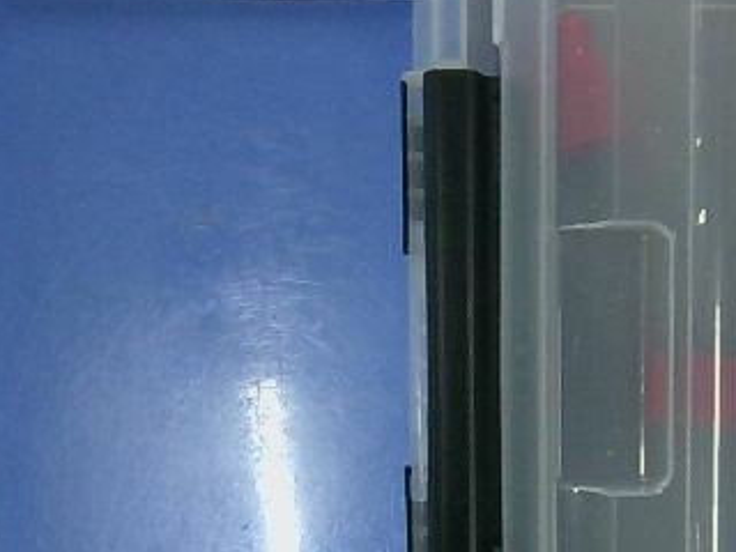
- Given 100 centimetres, is the surface at (x=86, y=401) nearer the camera than that? Reply YES or NO.
- YES
- Distance of the surface at (x=366, y=74) from the lens (cm)? Answer in a sentence.
- Along the camera's viewing axis, the surface at (x=366, y=74) is 50.4 centimetres out.
- How far away from the viewer does the surface at (x=189, y=109) sit (cm)? Answer in a sentence.
- Relative to the camera, the surface at (x=189, y=109) sits at a depth of 51.4 centimetres.
- is the surface at (x=495, y=215) behind the surface at (x=320, y=353) depth-wise
Reply YES or NO.
- NO
